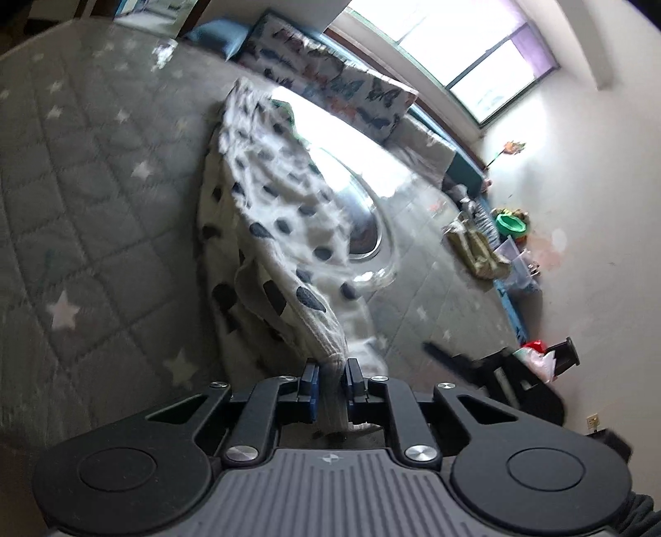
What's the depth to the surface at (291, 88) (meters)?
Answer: 1.422 m.
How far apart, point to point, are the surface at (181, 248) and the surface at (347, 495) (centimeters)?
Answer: 22.3 cm.
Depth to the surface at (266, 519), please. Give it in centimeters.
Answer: 4.4 cm.
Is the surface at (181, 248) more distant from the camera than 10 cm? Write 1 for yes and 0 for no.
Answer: 1
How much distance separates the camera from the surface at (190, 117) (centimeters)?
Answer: 31.0 cm.
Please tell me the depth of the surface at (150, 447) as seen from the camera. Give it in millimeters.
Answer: 58 mm.
